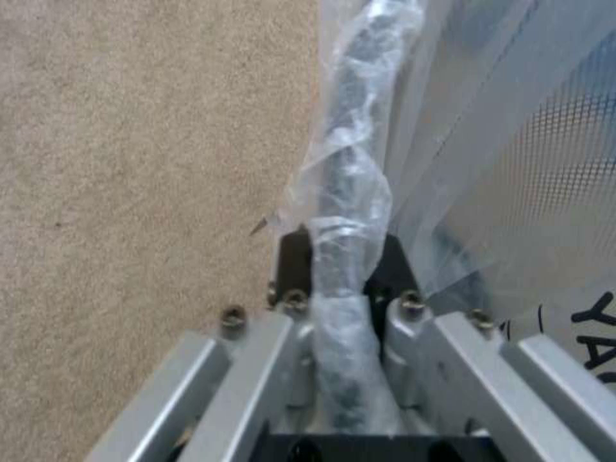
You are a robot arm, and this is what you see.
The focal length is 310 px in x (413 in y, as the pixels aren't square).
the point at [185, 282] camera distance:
319 mm
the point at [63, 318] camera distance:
296 mm
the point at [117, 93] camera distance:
346 mm
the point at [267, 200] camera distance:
343 mm
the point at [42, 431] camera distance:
275 mm
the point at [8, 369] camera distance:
282 mm
